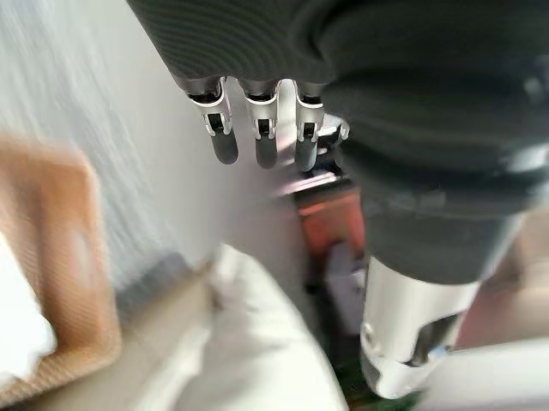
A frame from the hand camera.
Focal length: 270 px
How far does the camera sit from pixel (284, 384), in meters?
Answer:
0.44
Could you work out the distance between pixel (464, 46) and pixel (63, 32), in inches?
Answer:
44
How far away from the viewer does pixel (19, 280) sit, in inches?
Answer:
12
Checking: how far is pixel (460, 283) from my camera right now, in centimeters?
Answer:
7
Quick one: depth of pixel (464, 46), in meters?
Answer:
0.05
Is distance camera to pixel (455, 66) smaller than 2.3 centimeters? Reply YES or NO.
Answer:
NO.
